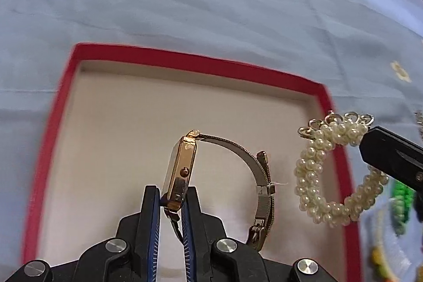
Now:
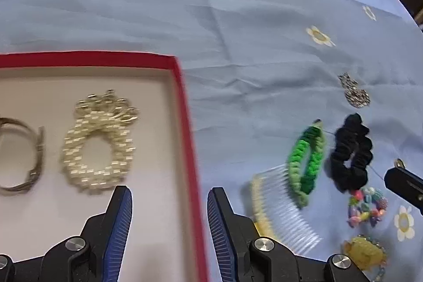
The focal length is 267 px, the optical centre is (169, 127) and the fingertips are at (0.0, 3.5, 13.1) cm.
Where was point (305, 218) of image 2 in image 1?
[401, 245]
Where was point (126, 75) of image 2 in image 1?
[272, 95]
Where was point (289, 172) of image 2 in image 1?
[395, 205]
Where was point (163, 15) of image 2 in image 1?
[288, 32]
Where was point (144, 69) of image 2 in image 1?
[292, 91]
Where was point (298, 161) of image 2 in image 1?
[401, 194]
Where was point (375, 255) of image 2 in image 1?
out of view
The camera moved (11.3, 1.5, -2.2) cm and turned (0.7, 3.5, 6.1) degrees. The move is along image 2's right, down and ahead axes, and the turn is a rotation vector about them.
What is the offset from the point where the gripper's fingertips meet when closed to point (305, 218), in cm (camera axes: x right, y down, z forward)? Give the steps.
In image 1: (401, 245)
Lens distortion: too large to triangulate
Depth by eye: about 20.7 cm
Right of the camera: about 12.2 cm
Down from the camera: about 8.2 cm
From the fingertips = (right, down, depth) - fingertips = (12.2, 8.2, 20.7) - (0.0, 3.5, 13.1) = (12.2, 4.7, 7.6) cm
Between the fingers? no
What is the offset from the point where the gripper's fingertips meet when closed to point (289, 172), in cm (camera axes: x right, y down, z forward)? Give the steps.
In image 1: (395, 205)
Lens distortion: too large to triangulate
Depth by eye: about 21.9 cm
Right of the camera: about 10.8 cm
Down from the camera: about 4.1 cm
From the fingertips = (right, down, depth) - fingertips = (10.8, 4.1, 21.9) - (0.0, 3.5, 13.1) = (10.8, 0.6, 8.8) cm
Between the fingers? no
